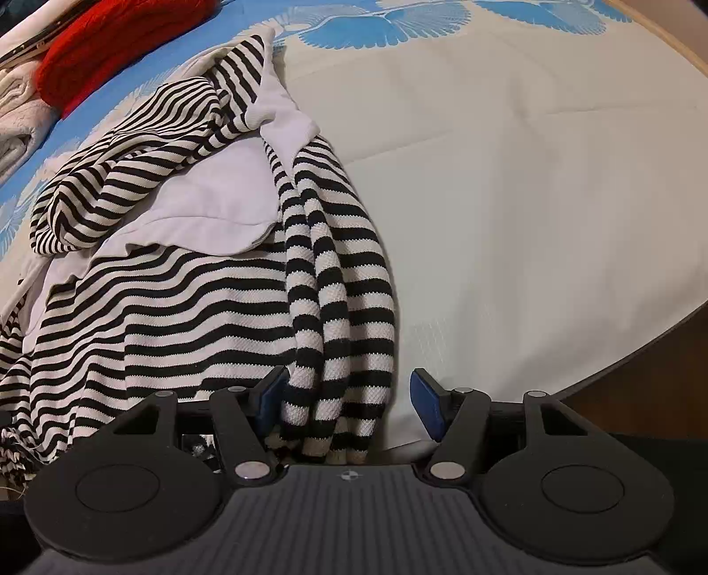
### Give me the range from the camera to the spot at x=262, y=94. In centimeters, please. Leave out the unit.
28.2

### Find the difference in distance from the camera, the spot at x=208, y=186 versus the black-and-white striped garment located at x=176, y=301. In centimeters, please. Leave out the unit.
4.6

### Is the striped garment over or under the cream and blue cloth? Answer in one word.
Over

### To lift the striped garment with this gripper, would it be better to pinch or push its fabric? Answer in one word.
Pinch

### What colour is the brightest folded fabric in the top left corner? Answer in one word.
Red

